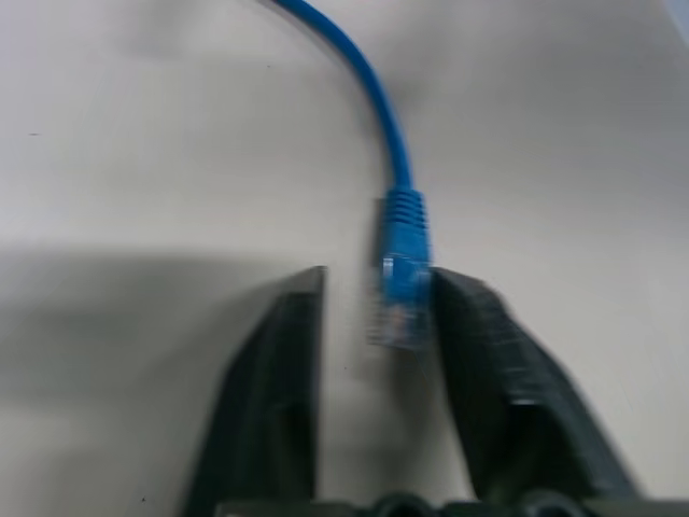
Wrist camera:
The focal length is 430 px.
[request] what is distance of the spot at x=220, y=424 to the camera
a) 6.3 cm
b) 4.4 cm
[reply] a) 6.3 cm
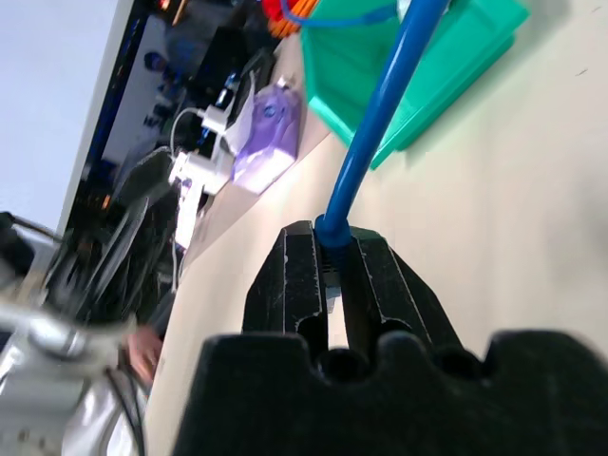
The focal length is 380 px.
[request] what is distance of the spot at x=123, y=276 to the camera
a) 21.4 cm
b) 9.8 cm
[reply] a) 21.4 cm
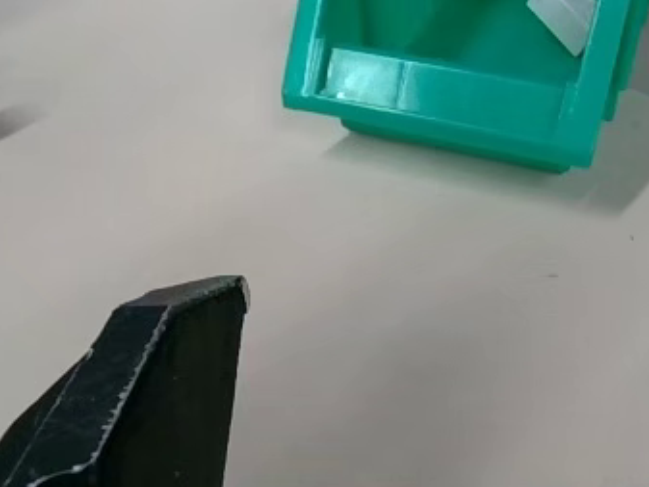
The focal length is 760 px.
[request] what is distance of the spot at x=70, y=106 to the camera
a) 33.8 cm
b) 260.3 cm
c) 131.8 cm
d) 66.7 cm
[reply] a) 33.8 cm
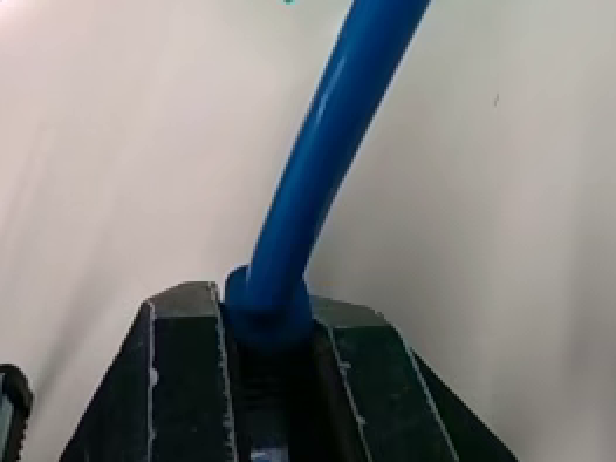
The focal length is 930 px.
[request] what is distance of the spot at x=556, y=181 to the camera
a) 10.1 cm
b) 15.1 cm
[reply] b) 15.1 cm
